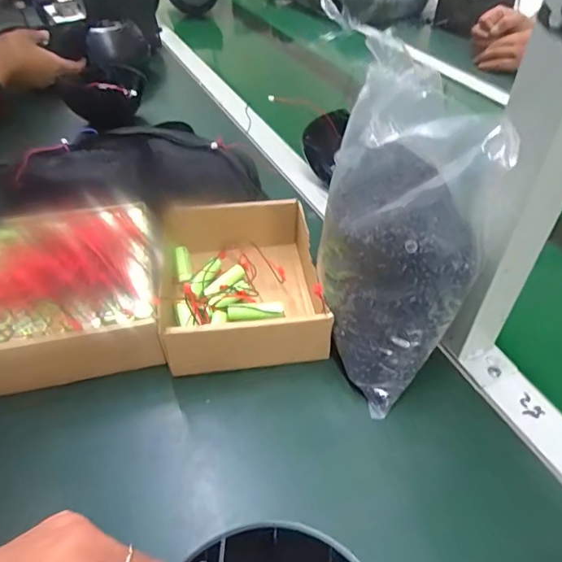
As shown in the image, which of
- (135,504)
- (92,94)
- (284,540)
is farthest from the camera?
(92,94)

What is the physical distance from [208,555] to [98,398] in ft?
0.611

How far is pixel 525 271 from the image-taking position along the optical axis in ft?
1.090

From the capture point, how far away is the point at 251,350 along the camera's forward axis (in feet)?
1.190

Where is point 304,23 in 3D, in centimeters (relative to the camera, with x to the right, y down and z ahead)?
(6.5, -70.2, 127.2)

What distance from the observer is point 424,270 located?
0.292 metres

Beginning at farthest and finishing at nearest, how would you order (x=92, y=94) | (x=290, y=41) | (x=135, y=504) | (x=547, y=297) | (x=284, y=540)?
(x=290, y=41)
(x=92, y=94)
(x=547, y=297)
(x=135, y=504)
(x=284, y=540)

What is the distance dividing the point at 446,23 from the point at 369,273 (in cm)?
105.5

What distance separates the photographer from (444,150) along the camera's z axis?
0.273m

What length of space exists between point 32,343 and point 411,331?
26.7 centimetres

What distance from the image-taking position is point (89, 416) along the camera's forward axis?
0.352 metres

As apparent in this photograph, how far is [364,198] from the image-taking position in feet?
1.037

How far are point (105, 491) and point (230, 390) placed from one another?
11.0 centimetres

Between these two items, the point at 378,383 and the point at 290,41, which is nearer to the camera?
the point at 378,383

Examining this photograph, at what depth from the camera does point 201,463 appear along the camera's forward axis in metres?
0.325

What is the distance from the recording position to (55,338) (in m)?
0.335

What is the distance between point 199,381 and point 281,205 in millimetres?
190

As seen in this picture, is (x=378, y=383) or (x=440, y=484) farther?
(x=378, y=383)

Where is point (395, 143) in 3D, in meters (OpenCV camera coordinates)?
(0.079, -0.095, 0.319)

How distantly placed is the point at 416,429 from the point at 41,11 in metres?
1.043

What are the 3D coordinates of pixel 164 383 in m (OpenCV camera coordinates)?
(-0.092, 0.082, 0.371)

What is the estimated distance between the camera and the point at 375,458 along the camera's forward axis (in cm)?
32.9

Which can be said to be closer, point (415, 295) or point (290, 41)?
point (415, 295)
